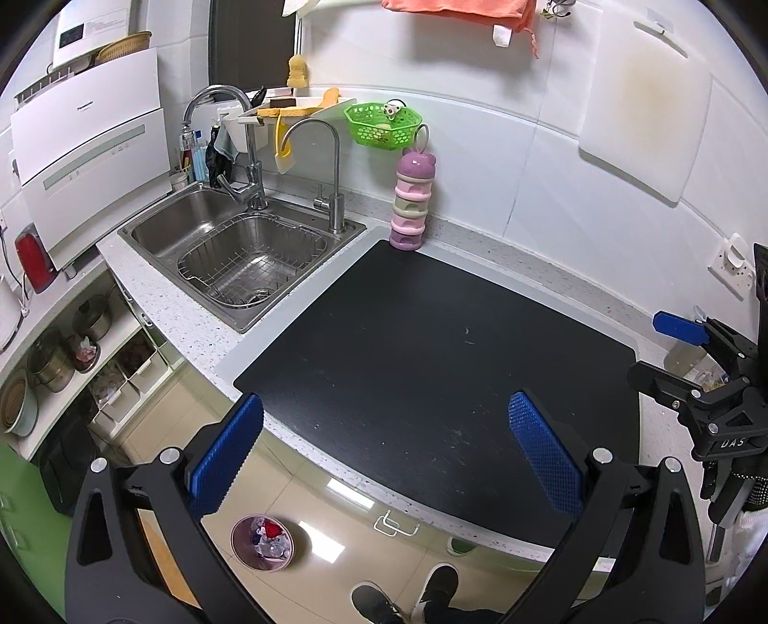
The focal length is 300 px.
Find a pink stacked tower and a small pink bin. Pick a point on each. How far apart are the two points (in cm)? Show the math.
Pink stacked tower: at (412, 202), depth: about 55.7 cm
Small pink bin: at (263, 544), depth: about 73.1 cm
Difference in the image plane: about 114.2 cm
Depth difference = 73.1 - 55.7 = 17.4 cm
Total distance = sqrt(difference in the image plane^2 + depth difference^2) = sqrt(114.2^2 + 17.4^2) = 115.5 cm
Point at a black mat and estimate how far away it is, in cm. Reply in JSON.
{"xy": [432, 346], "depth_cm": 46.0}
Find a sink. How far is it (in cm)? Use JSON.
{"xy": [240, 250], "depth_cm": 74.8}
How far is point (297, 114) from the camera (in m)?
0.44
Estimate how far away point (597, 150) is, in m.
0.36
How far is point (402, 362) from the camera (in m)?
0.43
